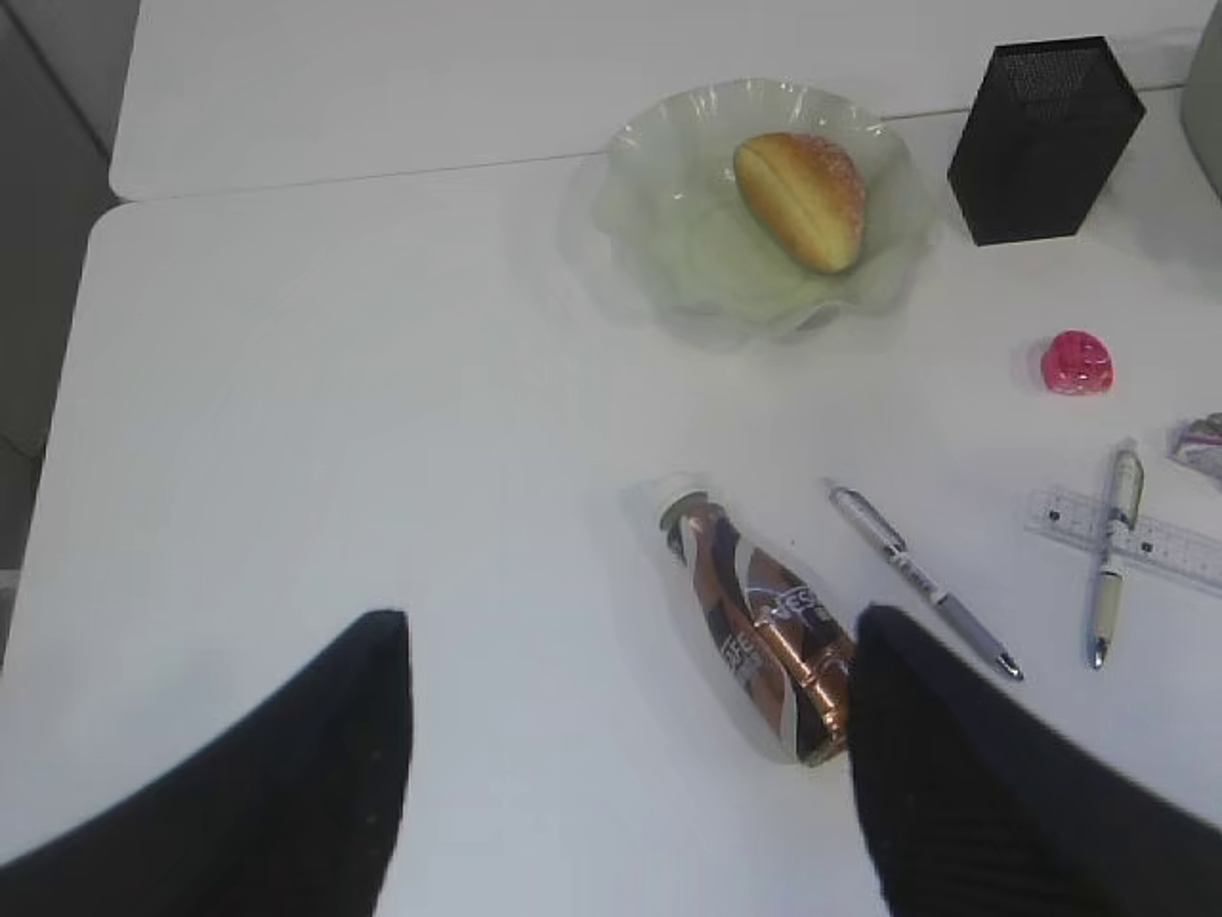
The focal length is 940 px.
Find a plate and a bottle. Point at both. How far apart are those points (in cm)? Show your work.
Plate: at (684, 234), depth ~ 65.9 cm
Bottle: at (787, 650), depth ~ 45.2 cm
Difference across the image ~ 24.5 cm
Depth difference = 65.9 - 45.2 = 20.7 cm
Straight-line distance = sqrt(difference across the image**2 + depth difference**2) = sqrt(24.5**2 + 20.7**2) = 32.1 cm
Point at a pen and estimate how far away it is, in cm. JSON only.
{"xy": [854, 507], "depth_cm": 54.1}
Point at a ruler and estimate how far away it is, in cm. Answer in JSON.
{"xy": [1066, 516], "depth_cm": 53.7}
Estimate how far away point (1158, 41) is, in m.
0.75
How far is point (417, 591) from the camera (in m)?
0.53
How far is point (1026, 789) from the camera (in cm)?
7.8
